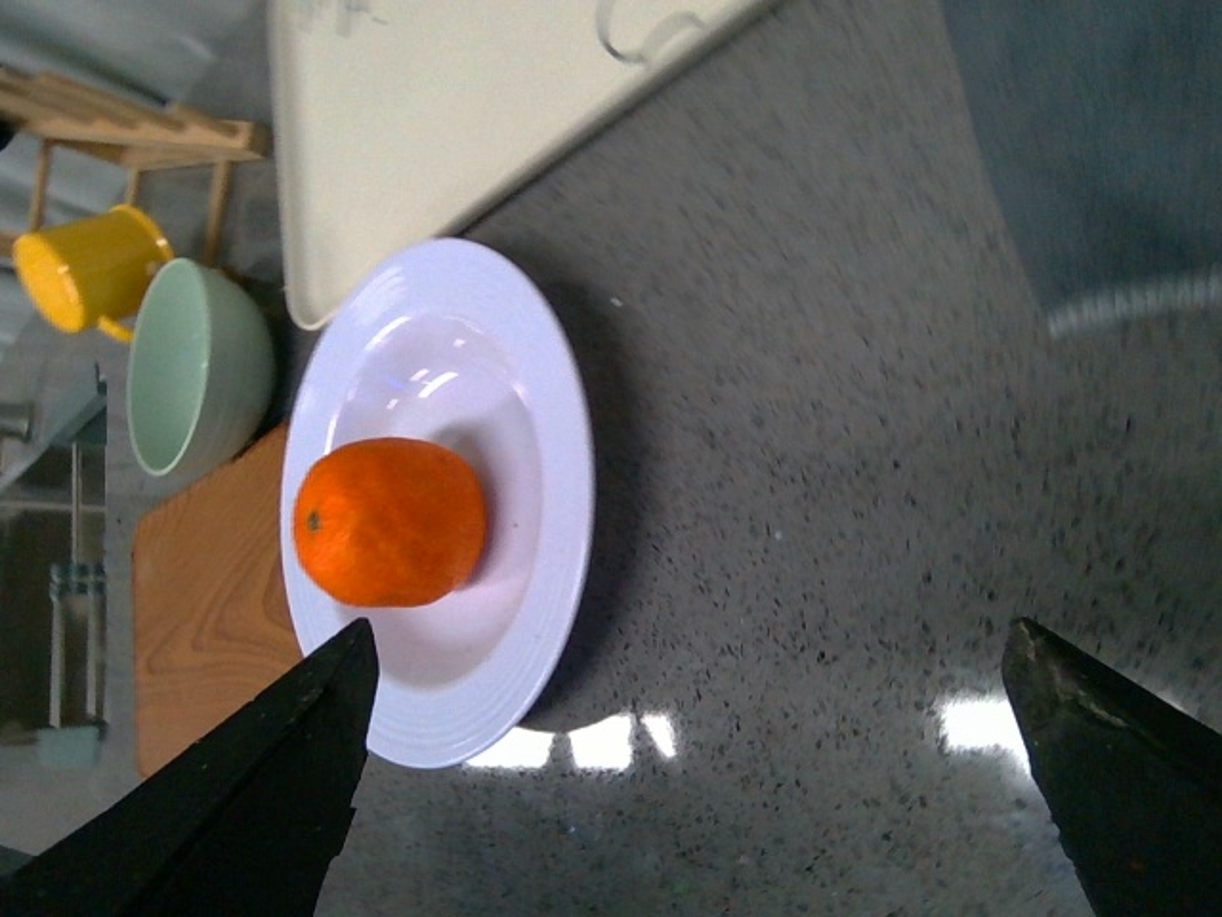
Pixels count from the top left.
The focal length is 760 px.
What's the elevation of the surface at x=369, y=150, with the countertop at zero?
0 mm.
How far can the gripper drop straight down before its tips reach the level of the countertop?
116 mm.
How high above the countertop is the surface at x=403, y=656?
23 mm.
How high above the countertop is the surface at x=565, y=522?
25 mm.
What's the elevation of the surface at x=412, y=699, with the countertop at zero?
31 mm.
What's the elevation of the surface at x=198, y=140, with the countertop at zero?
24 mm.
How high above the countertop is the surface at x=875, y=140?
0 mm.
